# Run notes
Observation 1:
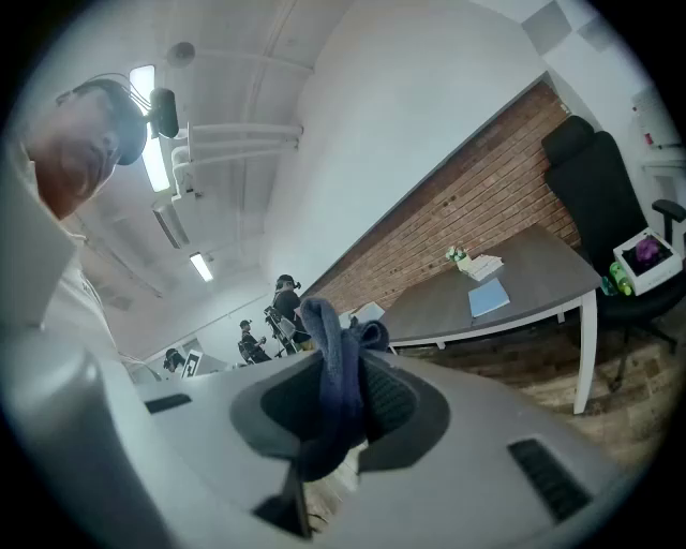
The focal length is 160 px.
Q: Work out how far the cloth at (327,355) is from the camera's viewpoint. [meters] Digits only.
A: 0.09
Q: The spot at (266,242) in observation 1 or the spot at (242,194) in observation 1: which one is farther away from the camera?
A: spot at (266,242) in observation 1
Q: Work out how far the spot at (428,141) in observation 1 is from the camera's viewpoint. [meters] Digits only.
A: 0.79
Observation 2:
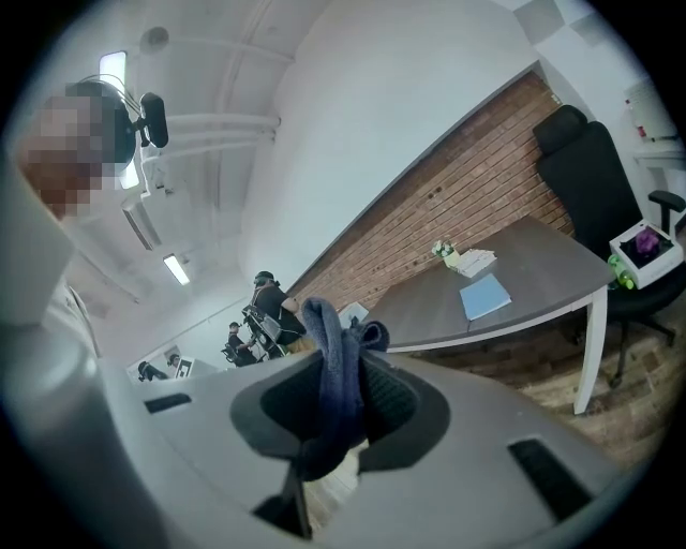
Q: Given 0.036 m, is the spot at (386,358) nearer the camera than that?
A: no
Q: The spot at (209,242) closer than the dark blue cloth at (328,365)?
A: no
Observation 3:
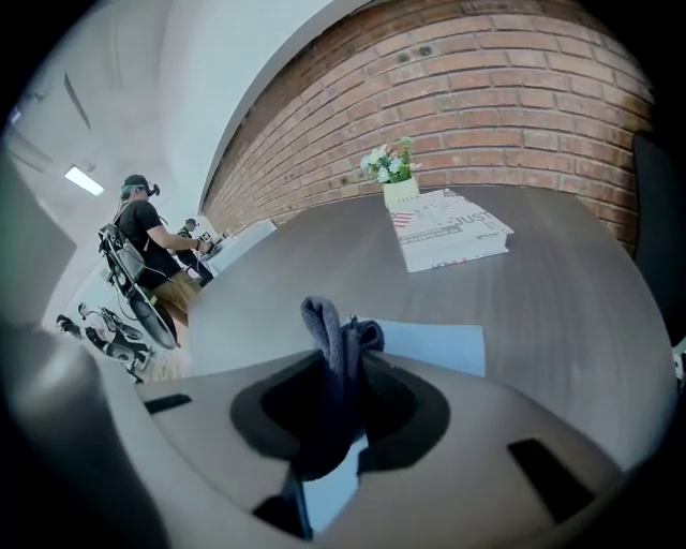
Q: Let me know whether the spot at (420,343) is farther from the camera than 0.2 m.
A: no
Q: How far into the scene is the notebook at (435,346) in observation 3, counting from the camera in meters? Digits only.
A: 0.13
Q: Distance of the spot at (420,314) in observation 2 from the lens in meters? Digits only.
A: 0.68
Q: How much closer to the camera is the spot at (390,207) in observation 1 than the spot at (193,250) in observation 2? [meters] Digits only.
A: 1.33
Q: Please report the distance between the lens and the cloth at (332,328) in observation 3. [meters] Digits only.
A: 0.10
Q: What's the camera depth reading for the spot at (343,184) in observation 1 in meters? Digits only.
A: 1.41
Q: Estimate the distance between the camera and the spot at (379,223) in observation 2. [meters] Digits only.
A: 1.30
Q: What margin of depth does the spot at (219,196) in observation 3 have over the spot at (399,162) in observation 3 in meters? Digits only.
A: 1.37
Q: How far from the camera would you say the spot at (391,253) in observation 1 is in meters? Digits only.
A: 1.52
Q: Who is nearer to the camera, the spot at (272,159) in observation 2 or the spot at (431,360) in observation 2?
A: spot at (431,360) in observation 2
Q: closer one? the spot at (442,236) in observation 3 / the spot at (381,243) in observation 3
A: spot at (442,236) in observation 3
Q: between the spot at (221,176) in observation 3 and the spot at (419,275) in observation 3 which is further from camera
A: spot at (221,176) in observation 3
